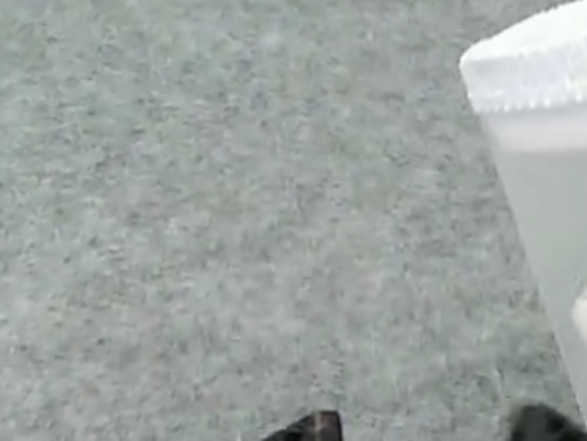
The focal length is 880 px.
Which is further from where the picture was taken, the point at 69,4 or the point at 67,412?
the point at 69,4

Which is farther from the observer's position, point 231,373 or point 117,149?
point 117,149

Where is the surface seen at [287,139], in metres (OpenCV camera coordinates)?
(-0.002, -0.032, 0.359)

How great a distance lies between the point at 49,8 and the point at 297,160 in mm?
137

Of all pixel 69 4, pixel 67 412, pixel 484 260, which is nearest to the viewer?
pixel 67 412

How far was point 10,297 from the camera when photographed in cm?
31.3

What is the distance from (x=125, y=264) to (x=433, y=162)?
124 millimetres

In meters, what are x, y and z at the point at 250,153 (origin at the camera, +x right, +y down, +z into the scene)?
(-0.017, -0.026, 0.355)

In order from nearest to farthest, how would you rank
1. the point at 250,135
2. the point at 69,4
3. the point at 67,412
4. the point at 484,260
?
the point at 67,412 → the point at 484,260 → the point at 250,135 → the point at 69,4

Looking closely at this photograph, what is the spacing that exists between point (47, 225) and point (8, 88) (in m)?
0.074

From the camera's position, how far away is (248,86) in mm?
378

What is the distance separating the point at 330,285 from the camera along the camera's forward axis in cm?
31.4

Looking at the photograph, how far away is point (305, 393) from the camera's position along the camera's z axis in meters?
0.287

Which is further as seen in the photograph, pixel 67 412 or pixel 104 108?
pixel 104 108

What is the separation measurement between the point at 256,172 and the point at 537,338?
0.125 m

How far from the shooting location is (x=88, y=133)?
1.185 ft

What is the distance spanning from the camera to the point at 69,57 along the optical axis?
0.389m

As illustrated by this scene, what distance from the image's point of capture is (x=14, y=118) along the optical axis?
36.7cm

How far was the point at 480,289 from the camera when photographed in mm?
312

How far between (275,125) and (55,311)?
0.115 m

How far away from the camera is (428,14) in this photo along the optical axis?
408 mm

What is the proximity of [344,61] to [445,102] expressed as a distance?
0.048 m

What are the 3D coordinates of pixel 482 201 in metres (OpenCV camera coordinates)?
(0.073, -0.007, 0.338)
